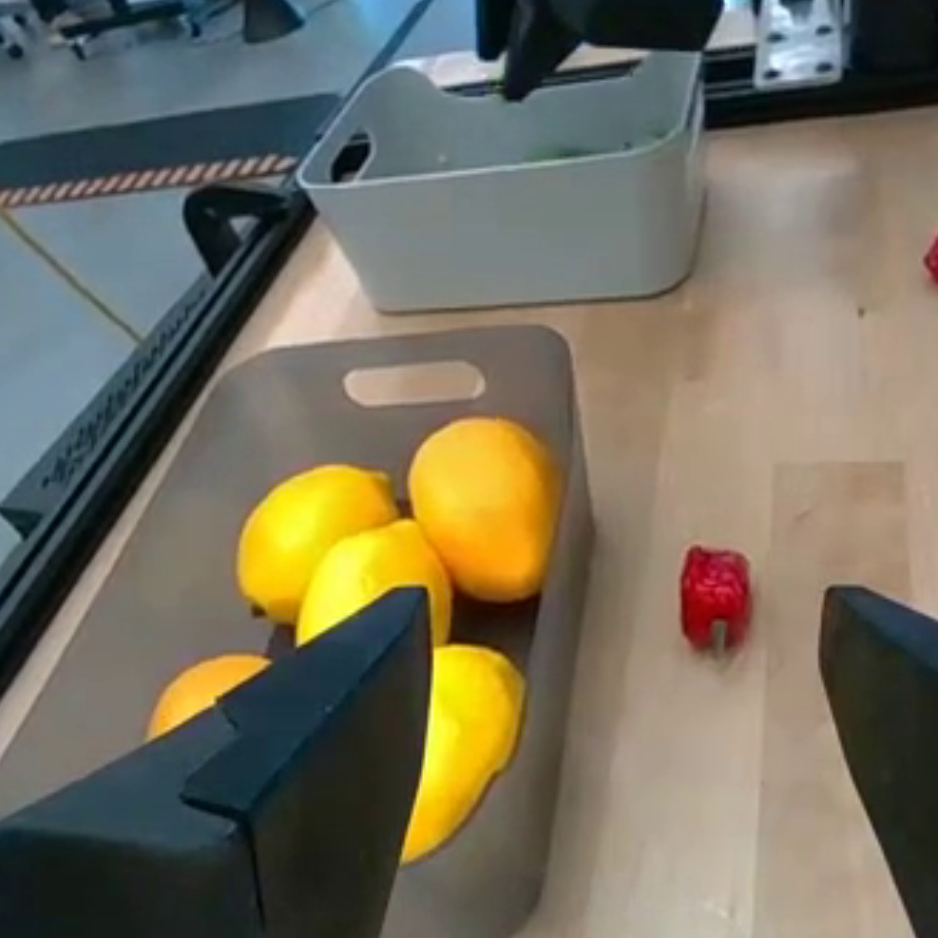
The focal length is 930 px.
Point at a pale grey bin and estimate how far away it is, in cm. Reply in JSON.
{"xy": [526, 201], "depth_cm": 42.3}
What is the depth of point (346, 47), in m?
3.338
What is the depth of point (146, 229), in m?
2.659
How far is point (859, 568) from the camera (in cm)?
32.6
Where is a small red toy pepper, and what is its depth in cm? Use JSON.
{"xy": [717, 571], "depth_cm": 30.5}
